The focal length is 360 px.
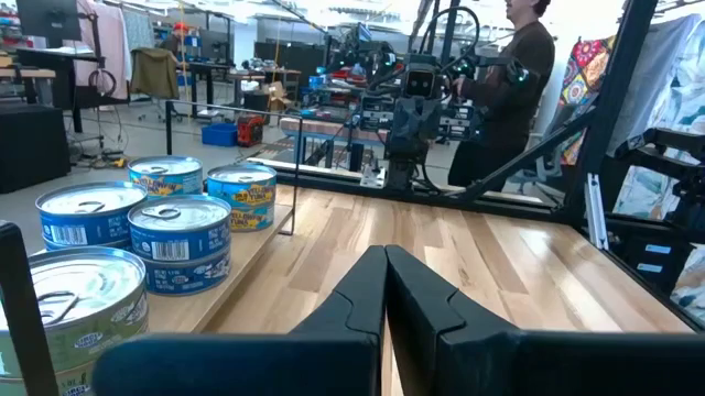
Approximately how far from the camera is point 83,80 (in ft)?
11.600

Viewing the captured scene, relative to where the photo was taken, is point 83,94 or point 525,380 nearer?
point 525,380

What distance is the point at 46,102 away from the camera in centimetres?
335.9

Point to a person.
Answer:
(533, 48)

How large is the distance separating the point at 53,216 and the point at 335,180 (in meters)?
0.552

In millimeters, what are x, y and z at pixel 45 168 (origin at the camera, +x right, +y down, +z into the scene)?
(-2555, -271, 2917)

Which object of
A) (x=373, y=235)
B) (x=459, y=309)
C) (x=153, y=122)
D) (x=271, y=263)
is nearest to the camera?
(x=459, y=309)

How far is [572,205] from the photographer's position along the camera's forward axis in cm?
72.7

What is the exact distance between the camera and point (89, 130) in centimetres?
389.3

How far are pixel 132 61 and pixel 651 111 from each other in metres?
4.868

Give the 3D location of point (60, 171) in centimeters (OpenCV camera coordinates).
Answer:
(-254.2, -26.4, 304.4)

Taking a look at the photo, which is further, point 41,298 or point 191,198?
point 191,198

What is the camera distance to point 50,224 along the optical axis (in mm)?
296

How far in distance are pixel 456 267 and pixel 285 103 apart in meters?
3.788

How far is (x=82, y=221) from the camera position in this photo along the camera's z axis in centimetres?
29.6

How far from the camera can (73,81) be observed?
3.455 meters

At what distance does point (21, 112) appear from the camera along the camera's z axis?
269.6 cm

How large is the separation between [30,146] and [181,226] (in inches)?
137.43
